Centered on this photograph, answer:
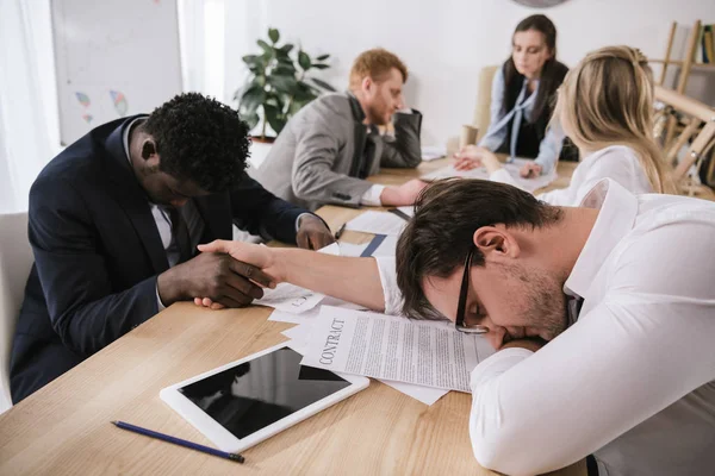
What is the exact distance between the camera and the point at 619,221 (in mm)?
776

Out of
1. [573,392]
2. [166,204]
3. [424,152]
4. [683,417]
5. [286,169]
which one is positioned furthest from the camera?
[424,152]

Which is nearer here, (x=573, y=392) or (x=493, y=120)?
(x=573, y=392)

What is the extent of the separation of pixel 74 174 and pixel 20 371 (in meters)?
0.43

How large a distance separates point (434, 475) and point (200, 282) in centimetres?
58

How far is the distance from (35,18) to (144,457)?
266 cm

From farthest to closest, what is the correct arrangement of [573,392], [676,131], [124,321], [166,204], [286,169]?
[676,131] → [286,169] → [166,204] → [124,321] → [573,392]

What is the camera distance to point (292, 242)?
4.75 feet

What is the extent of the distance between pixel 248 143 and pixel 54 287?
0.49 metres

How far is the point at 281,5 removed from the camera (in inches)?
173

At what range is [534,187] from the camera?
216 centimetres

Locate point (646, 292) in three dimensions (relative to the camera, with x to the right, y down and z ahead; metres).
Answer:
(0.34, 0.06, 0.61)

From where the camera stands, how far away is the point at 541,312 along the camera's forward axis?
2.64 feet

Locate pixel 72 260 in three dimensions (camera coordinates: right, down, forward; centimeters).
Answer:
(-56, 4, 103)

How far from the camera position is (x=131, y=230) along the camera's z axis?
1134mm

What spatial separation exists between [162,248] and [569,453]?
0.94 meters

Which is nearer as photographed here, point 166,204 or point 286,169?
point 166,204

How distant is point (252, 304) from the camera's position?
104 centimetres

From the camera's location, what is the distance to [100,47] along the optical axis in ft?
9.18

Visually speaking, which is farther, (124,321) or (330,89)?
(330,89)

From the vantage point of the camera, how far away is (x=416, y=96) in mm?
4391

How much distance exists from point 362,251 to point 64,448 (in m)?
0.82

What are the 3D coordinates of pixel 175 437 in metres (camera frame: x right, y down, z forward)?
(-0.23, 0.25, 0.64)
